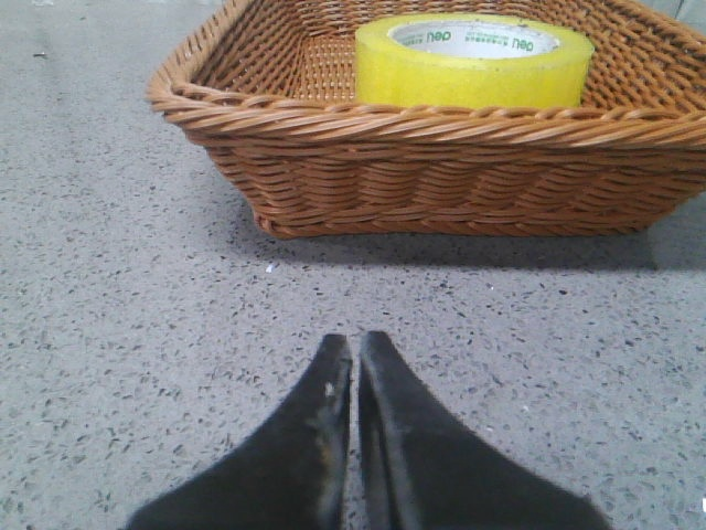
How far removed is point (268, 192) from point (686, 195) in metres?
0.160

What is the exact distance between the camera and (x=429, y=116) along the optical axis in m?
0.174

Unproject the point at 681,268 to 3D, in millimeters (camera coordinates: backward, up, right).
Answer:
(-225, -11, 134)

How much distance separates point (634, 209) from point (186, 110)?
17.4cm

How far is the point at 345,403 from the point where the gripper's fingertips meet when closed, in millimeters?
32

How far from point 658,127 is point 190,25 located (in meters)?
0.476

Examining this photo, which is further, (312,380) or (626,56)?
(626,56)

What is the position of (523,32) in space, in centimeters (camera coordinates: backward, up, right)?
(-28.5, 10.9, 8.8)

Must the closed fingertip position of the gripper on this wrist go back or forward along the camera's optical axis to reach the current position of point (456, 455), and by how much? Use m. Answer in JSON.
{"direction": "back", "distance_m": 0.050}

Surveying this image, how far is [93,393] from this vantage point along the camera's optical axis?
17.0 centimetres

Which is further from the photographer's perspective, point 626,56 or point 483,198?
point 626,56

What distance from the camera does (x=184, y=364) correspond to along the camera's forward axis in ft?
0.589

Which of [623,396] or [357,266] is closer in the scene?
[623,396]

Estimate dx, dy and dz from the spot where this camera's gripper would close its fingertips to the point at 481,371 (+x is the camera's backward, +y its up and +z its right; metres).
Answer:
(-0.062, -0.009, 0.042)

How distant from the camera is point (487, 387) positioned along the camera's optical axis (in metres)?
0.174

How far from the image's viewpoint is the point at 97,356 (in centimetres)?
18.2

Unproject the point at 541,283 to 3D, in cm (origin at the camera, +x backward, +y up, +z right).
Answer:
(-21.5, -1.6, 7.4)

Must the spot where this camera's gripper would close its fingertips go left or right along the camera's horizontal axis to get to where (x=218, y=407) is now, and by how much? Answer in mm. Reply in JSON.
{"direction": "left", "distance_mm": 41}

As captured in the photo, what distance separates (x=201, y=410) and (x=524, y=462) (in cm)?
9.5

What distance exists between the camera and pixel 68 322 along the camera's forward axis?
195mm

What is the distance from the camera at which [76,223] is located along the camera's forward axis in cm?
24.6

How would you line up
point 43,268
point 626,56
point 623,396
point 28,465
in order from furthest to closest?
point 626,56 > point 43,268 > point 623,396 > point 28,465

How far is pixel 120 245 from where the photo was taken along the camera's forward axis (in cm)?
23.2

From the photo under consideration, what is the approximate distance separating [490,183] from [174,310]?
126 millimetres

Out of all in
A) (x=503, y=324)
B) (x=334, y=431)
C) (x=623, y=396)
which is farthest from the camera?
(x=503, y=324)

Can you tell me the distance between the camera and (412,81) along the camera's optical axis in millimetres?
230
